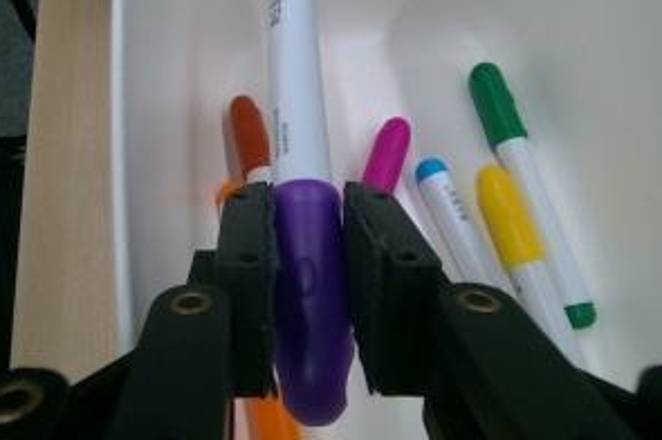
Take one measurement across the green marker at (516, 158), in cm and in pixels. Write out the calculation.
True size: about 13.0 cm
Edges: (479, 66), (584, 327)
Size in the image = sqrt((584 - 479)^2 + (327 - 66)^2) = 281 px
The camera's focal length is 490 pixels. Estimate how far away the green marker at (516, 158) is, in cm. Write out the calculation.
Distance from the camera = focal length * true size / size in the image = 490 * 13.0 / 281 = 22.7 cm
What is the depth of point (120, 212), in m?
0.079
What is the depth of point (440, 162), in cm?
22.7
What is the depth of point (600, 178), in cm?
21.3
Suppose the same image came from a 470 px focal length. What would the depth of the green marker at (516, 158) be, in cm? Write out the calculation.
Distance from the camera = focal length * true size / size in the image = 470 * 13.0 / 281 = 21.7 cm
